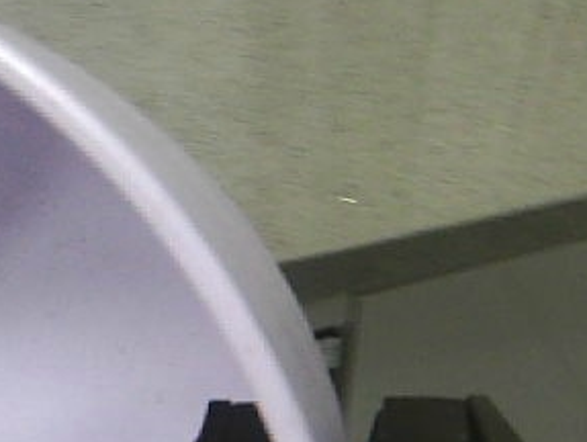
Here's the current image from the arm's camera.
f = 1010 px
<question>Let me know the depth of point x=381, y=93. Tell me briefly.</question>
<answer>The z-distance from the camera to point x=381, y=93 is 658 mm.</answer>
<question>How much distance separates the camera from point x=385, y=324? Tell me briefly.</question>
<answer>The depth of point x=385, y=324 is 619 mm.</answer>
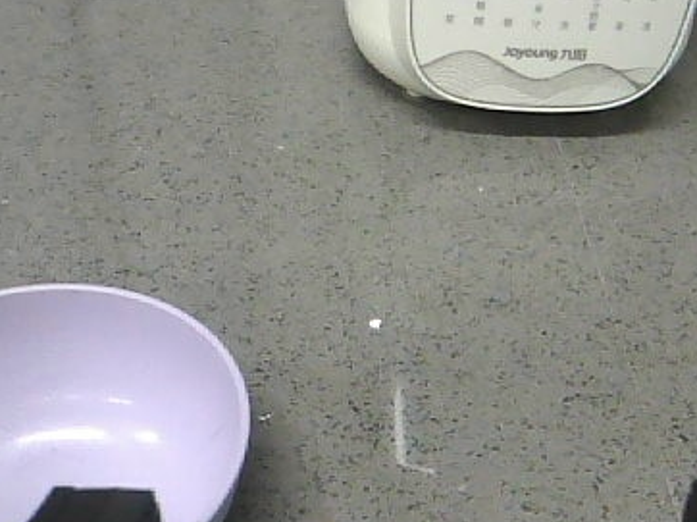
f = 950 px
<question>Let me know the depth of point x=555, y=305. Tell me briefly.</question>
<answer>The z-distance from the camera to point x=555, y=305 is 436 mm.</answer>
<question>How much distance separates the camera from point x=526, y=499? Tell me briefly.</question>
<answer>The depth of point x=526, y=499 is 352 mm.</answer>
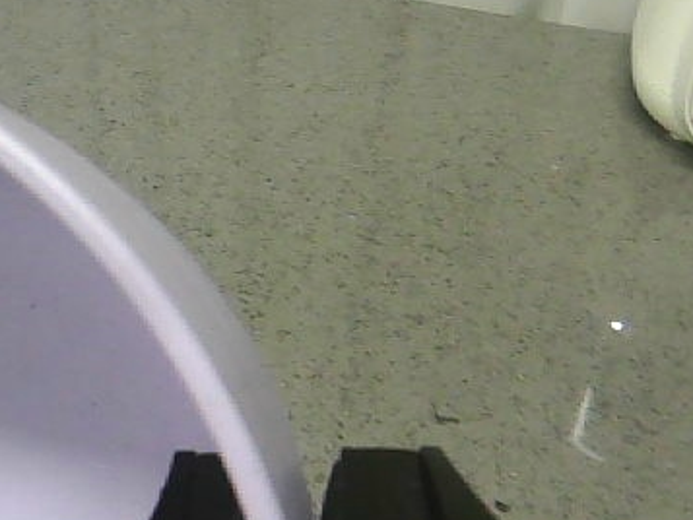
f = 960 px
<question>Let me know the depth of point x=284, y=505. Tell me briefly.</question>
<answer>The z-distance from the camera to point x=284, y=505 is 88 mm.</answer>
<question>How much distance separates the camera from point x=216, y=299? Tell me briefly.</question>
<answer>The depth of point x=216, y=299 is 105 mm.</answer>
